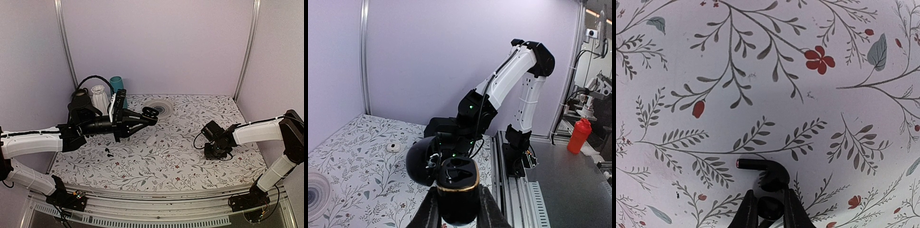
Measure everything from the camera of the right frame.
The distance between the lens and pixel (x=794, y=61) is 3.6 inches.
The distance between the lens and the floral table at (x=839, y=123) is 3.7 inches.
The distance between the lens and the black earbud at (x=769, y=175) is 3.6 inches.
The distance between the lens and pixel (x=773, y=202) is 3.3 inches.
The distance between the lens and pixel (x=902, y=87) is 3.7 inches.
